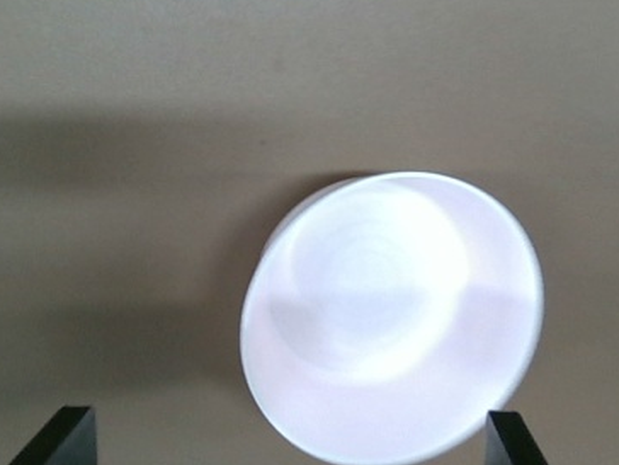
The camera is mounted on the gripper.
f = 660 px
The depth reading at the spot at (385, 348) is 12.3 inches.
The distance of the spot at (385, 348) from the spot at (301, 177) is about 3.6 inches.
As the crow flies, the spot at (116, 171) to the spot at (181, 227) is 1.4 inches.
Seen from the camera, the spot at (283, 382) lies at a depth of 11.6 inches.
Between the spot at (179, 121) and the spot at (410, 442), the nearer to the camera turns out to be the spot at (179, 121).
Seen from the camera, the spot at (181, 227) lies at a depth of 10.8 inches.
